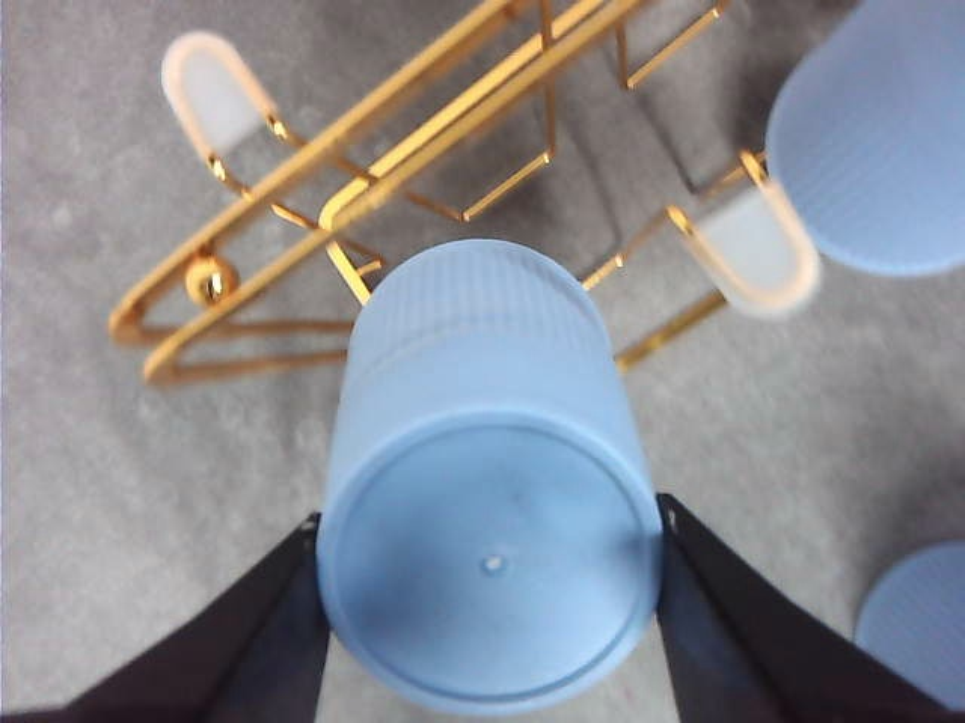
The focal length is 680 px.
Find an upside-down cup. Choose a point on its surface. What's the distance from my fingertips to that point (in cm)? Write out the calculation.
Where the fingertips would meet: pixel (499, 526), depth: about 12.3 cm
Upside-down cup: pixel (490, 550), depth: about 10.8 cm
Forward = object depth - fingertip depth = 10.8 - 12.3 = -1.5 cm
Right of the fingertips: about -0.1 cm
Down from the fingertips: about 0.0 cm
Straight-line distance = sqrt(forward^2 + right^2 + down^2) = sqrt((-1.5)^2 + (-0.1)^2 + 0.0^2) = 1.5 cm
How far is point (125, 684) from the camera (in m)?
0.073
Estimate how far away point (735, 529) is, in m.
0.284
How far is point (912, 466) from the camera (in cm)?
27.1
